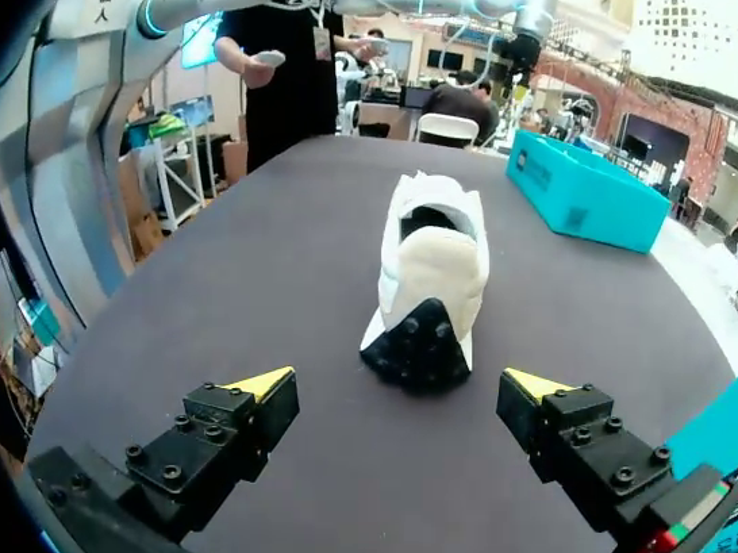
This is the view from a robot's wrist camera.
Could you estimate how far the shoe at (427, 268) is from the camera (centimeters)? 16.6
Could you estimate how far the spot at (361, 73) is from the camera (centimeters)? 237.2
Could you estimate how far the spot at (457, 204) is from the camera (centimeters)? 22.0
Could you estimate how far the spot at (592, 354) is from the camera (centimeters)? 22.6
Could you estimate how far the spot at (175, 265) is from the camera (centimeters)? 31.5
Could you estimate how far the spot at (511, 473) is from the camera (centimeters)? 14.7
